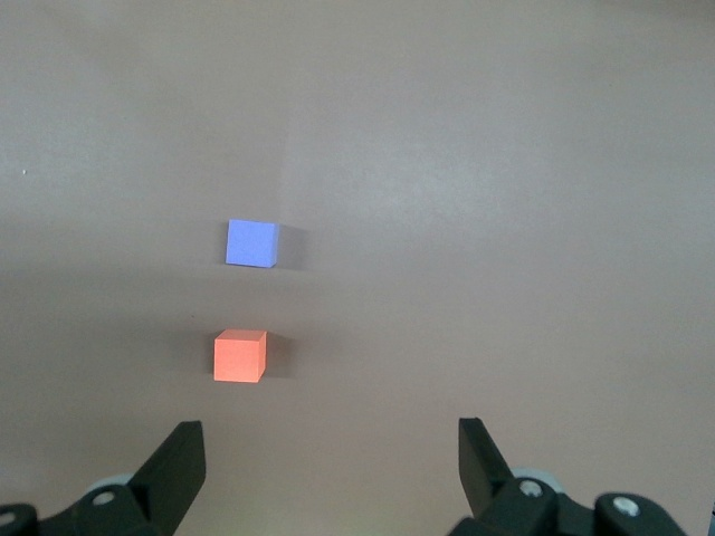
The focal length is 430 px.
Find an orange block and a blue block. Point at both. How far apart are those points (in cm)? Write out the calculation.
Orange block: pixel (239, 348), depth ≈ 60.2 cm
Blue block: pixel (251, 246), depth ≈ 58.6 cm
Gap across the image ≈ 14.4 cm
Depth gap = 60.2 - 58.6 = 1.6 cm
Total distance = √(gap across the image² + depth gap²) = √(14.4² + 1.6²) = 14.5 cm
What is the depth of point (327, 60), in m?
0.619
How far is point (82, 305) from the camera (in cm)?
65.0
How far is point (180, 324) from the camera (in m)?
0.658
